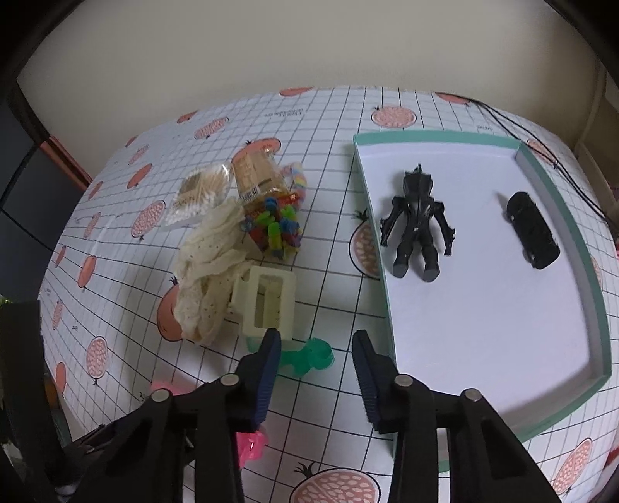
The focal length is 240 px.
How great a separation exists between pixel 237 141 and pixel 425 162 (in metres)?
0.268

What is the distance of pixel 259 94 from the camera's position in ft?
1.264

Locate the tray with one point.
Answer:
(592, 279)

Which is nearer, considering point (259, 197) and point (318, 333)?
point (318, 333)

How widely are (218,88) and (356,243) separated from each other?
51.6 centimetres

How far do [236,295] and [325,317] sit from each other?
0.222 feet

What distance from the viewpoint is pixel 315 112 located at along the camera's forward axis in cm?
30.5

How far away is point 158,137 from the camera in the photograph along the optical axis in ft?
1.411

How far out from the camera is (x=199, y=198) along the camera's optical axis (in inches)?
8.85

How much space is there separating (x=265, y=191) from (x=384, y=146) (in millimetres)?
139

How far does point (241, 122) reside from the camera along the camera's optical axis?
0.339 meters

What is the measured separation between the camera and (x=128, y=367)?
19.0cm

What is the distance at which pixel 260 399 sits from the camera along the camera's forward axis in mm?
73

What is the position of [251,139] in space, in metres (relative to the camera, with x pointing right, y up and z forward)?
(-0.092, 0.198, 0.305)

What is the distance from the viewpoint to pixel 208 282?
150 millimetres

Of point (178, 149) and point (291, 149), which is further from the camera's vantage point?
point (178, 149)

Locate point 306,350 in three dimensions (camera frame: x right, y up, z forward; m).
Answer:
(-0.005, -0.051, 0.152)
